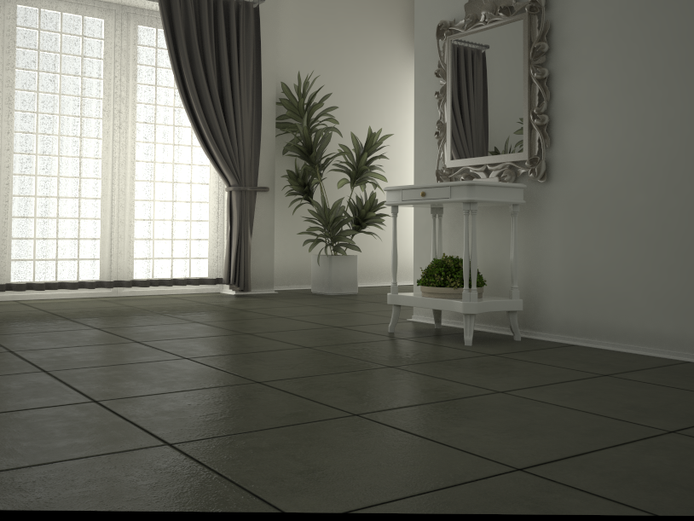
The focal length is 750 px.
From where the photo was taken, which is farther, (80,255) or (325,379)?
(80,255)

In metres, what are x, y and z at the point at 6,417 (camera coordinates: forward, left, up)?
(2.16, 0.98, -0.45)

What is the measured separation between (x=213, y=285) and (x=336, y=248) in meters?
1.19

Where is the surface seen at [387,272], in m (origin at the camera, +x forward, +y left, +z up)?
(8.17, -0.44, -0.13)

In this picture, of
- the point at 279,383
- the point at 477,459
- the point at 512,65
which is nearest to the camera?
the point at 477,459

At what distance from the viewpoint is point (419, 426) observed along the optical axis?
2.13 metres

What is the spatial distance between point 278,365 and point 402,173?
5.43 metres

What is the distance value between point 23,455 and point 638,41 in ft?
10.2

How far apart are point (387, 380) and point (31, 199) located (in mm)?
3956

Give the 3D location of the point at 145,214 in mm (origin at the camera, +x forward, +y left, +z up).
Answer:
(6124, 1657, 377)

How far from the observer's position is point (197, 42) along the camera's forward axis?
6.17m

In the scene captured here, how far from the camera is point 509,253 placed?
4164 millimetres

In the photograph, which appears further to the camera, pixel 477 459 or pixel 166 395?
pixel 166 395

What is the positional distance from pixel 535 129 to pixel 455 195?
0.60 metres

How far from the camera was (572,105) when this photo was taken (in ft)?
12.5

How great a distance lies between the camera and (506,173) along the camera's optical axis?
13.3ft

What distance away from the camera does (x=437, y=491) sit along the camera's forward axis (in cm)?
160

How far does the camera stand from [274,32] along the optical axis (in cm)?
690

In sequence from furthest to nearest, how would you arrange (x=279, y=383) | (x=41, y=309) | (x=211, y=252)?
(x=211, y=252) → (x=41, y=309) → (x=279, y=383)

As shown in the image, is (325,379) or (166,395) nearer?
(166,395)

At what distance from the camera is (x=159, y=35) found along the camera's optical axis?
6198mm

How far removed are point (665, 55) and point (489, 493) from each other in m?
2.55

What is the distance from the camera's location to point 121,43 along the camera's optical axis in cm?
600
